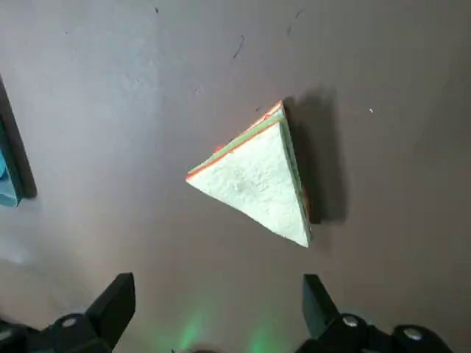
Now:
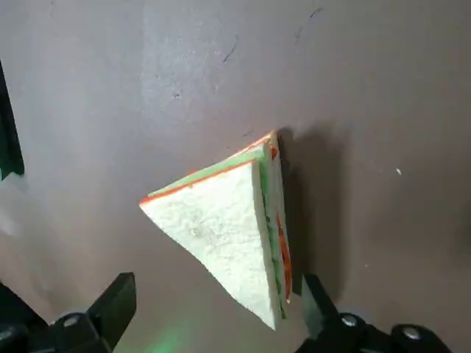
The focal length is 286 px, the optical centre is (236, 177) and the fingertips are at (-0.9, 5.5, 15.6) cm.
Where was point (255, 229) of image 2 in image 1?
[286, 170]
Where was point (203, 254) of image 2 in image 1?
[245, 204]
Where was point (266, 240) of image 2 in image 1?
[294, 179]
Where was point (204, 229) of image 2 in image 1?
[246, 183]
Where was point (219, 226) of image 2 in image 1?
[258, 176]
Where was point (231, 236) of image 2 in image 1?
[268, 182]
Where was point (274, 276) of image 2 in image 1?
[302, 205]
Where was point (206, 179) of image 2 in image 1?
[244, 143]
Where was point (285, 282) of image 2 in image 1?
[307, 212]
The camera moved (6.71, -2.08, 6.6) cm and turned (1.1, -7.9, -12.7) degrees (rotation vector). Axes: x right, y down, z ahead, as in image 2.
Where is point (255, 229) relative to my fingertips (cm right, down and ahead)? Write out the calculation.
Match in image 1: (286, 170)
Lens distortion: small
Corrected for the turn = (286, 170) rotated by (-1.1, 7.9, 12.7) degrees = (327, 191)
Shift in x = 327 − 255 = 72 px
Pixels from centre = 327 − 236 = 91 px
Depth = (focal length × move right − pixels from centre × move ahead) ÷ shift = (286 × 6.71 − 91 × 6.6) ÷ 72 = (1919.06 − 600.6) ÷ 72 = 1318.46 ÷ 72 = 18.3 cm
Right of the camera = (x − centre x) × depth ÷ focal length = (255 − 236) × 18.3 ÷ 286 = 1.2 cm
Down from the camera = (y − centre y) × depth ÷ focal length = (229 − 177) × 18.3 ÷ 286 = 3.3 cm
From the fingertips = (right, down, depth) − fingertips = (1.2, 3.3, 18.3) − (-0.9, 5.5, 15.6) = (2.1, -2.2, 2.7) cm
Would the fingertips close on that exact spot? no
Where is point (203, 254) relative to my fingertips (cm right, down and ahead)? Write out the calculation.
Match in image 1: (245, 204)
Lens distortion: small
Corrected for the turn = (245, 204) rotated by (-1.1, 7.9, 12.7) degrees = (278, 216)
Shift in x = 278 − 203 = 75 px
Pixels from centre = 278 − 236 = 42 px
Depth = (focal length × move right − pixels from centre × move ahead) ÷ shift = (286 × 6.71 − 42 × 6.6) ÷ 75 = (1919.06 − 277.2) ÷ 75 = 1641.86 ÷ 75 = 21.9 cm
Right of the camera = (x − centre x) × depth ÷ focal length = (203 − 236) × 21.9 ÷ 286 = -2.5 cm
Down from the camera = (y − centre y) × depth ÷ focal length = (254 − 177) × 21.9 ÷ 286 = 5.9 cm
From the fingertips = (right, down, depth) − fingertips = (-2.5, 5.9, 21.9) − (-0.9, 5.5, 15.6) = (-1.6, 0.4, 6.3) cm
Would the fingertips close on that exact spot? no
